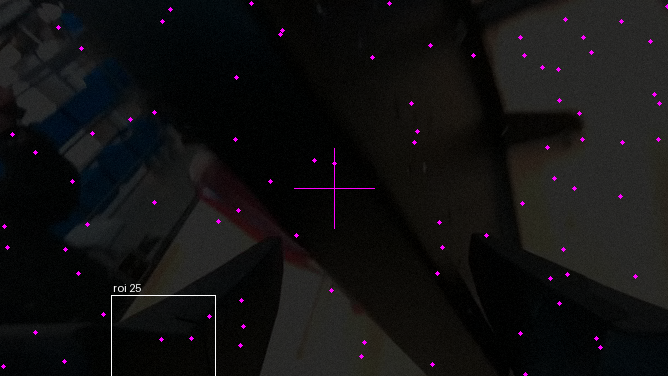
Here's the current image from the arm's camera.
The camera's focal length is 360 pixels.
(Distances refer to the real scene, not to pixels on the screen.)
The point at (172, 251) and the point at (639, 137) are 63.8 cm apart.
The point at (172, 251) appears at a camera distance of 60.3 cm.
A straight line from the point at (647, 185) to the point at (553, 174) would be 6.7 cm long.
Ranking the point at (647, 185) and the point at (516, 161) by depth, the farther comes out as the point at (516, 161).
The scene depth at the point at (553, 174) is 32.0 cm.
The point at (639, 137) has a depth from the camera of 30.2 cm.
